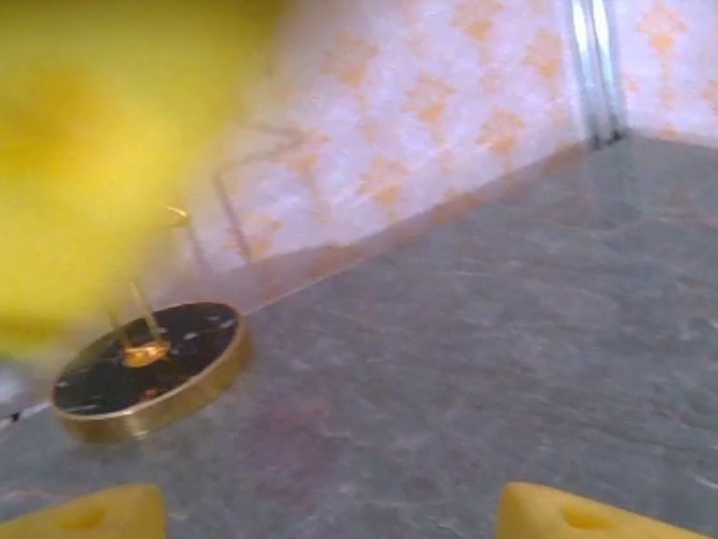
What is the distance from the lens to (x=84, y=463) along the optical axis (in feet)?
1.514

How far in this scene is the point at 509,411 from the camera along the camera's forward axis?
39.7cm

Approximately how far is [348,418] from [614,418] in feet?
0.493

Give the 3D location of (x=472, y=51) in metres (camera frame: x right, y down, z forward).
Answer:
(0.114, -0.219, 0.707)

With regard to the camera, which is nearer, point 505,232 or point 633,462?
point 633,462

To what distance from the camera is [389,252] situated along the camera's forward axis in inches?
24.72

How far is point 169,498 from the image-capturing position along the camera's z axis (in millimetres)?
408

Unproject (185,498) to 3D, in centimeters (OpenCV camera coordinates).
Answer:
(-10.0, 13.1, 40.4)

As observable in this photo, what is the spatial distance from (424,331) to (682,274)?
0.569 ft

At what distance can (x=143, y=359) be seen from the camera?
0.529m

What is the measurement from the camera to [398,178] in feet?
2.348

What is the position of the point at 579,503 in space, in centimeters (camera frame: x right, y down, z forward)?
(2.6, 2.7, 8.4)

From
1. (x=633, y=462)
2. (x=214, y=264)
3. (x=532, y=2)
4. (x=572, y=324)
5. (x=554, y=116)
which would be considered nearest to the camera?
(x=633, y=462)

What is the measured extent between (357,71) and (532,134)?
0.217 meters

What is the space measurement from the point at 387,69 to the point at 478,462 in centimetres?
42.5

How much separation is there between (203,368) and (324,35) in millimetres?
331

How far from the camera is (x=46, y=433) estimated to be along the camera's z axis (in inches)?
20.10

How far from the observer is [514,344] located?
0.451 meters

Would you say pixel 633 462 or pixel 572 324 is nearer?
pixel 633 462

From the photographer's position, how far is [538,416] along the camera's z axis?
0.386m

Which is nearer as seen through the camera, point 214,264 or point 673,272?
point 673,272

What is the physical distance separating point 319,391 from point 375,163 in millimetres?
304

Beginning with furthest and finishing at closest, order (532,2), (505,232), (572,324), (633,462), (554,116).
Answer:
1. (554,116)
2. (532,2)
3. (505,232)
4. (572,324)
5. (633,462)
